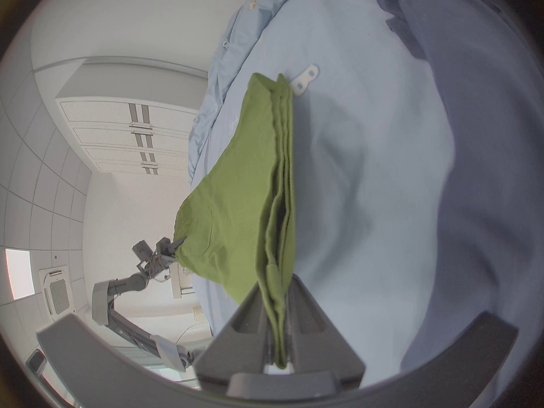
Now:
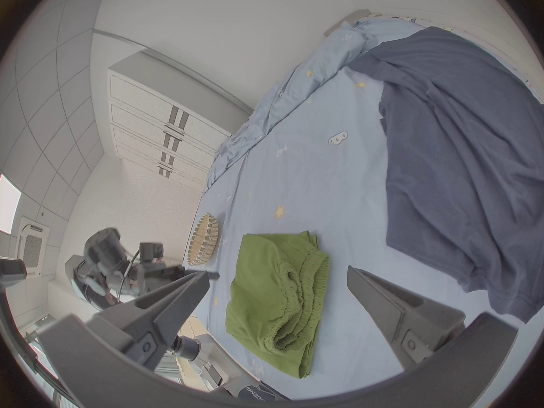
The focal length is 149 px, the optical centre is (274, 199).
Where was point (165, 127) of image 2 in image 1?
[131, 128]
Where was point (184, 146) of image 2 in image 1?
[157, 140]
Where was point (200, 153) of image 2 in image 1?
[177, 141]
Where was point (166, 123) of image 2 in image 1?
[130, 123]
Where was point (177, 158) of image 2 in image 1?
[156, 153]
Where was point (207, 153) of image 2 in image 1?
[184, 138]
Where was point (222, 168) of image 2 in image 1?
[195, 154]
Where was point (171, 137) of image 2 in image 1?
[142, 135]
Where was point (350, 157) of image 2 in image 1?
[331, 121]
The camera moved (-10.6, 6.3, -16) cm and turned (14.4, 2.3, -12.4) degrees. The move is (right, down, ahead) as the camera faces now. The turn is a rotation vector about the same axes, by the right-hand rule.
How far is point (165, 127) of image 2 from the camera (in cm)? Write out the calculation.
In image 1: (131, 128)
Lens distortion: too large to triangulate
Depth ≈ 131.0 cm
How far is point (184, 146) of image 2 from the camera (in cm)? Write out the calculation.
In image 1: (157, 140)
Lens distortion: too large to triangulate
Depth ≈ 156.8 cm
